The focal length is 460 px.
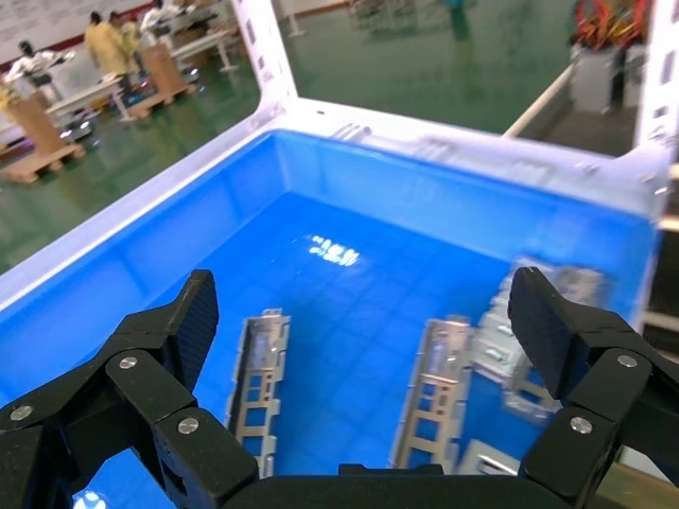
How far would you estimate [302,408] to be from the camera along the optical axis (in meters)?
0.31

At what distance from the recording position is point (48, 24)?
452.4 centimetres

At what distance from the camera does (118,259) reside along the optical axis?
0.36 m

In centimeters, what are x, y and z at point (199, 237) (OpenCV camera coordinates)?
(-12.8, -1.6, 42.3)

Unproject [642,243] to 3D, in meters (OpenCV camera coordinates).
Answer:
(0.202, -0.007, 0.307)

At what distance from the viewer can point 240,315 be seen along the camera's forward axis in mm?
380

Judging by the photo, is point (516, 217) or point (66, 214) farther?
point (66, 214)

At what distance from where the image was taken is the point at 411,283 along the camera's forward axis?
0.38 metres

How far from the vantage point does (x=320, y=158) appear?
0.46 metres

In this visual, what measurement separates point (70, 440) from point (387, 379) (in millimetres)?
246

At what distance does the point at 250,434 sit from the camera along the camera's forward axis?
296mm

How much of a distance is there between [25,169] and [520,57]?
4.18 meters

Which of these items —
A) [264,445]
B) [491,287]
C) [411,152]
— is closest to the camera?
[264,445]

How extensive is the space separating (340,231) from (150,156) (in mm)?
3587

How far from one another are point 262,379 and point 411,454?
11.3 centimetres

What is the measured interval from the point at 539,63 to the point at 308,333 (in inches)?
156.87

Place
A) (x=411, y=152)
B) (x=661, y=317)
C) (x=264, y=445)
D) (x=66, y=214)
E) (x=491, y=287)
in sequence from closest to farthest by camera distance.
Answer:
(x=264, y=445) → (x=491, y=287) → (x=411, y=152) → (x=661, y=317) → (x=66, y=214)

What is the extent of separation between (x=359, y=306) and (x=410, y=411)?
10.4cm

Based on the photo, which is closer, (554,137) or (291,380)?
(291,380)

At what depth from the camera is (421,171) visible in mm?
399

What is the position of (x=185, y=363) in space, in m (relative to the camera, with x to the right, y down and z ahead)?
(-0.042, 0.030, 0.126)

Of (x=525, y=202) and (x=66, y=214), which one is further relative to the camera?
(x=66, y=214)

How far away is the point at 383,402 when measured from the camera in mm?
308
